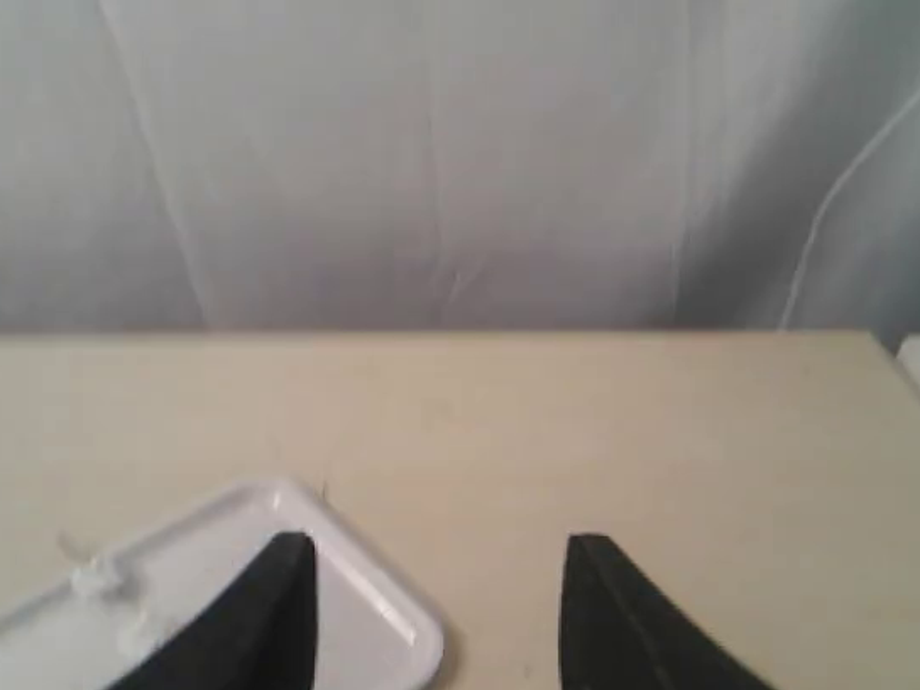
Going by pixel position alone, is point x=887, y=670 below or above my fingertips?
below

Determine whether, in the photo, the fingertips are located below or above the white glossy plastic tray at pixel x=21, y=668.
above

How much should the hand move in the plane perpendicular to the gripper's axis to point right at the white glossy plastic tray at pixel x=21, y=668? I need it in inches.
left by 8.9 inches / down by 9.3 inches

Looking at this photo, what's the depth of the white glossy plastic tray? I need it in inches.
17.9 inches

